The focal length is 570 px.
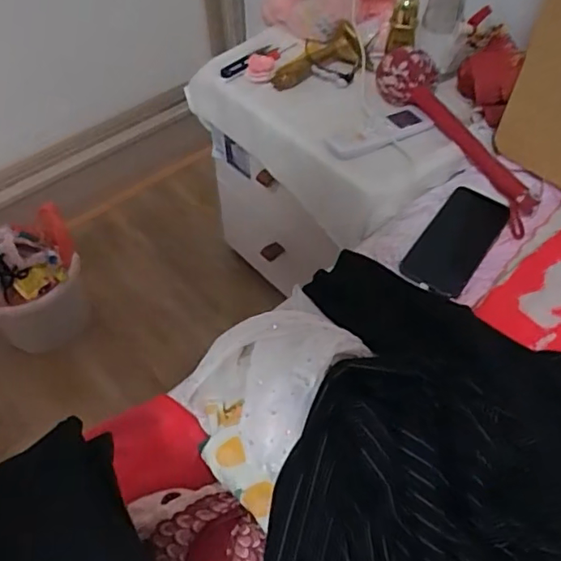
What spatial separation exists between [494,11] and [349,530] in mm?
777

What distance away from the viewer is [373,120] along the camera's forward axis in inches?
32.86

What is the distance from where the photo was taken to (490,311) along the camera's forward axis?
1.999 ft

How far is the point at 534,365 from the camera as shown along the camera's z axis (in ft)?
1.763

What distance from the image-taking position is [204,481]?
543 millimetres

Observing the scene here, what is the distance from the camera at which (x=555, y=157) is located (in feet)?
2.527

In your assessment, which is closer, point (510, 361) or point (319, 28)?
point (510, 361)

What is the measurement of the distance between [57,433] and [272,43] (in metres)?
0.798

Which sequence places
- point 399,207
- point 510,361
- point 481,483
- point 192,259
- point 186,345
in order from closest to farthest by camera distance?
point 481,483 < point 510,361 < point 399,207 < point 186,345 < point 192,259

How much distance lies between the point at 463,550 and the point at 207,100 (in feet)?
2.564

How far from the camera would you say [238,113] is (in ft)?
3.124

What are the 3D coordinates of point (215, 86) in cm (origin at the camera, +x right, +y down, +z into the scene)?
(-10.8, -32.1, 94.3)

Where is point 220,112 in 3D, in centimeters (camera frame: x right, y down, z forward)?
(-10.1, -28.2, 95.7)

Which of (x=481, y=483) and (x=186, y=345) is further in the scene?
(x=186, y=345)

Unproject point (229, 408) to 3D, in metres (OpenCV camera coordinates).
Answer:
(-0.050, 0.125, 0.556)

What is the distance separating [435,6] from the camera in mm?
853

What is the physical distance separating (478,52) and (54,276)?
2.569ft

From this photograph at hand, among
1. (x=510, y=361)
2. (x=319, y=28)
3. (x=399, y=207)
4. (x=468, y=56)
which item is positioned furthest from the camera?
(x=319, y=28)

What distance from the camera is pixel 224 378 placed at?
56.4cm

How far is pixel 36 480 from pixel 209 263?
0.888 metres

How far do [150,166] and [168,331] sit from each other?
56.4cm

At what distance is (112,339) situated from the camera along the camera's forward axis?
1112mm

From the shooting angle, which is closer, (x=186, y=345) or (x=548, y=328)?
(x=548, y=328)
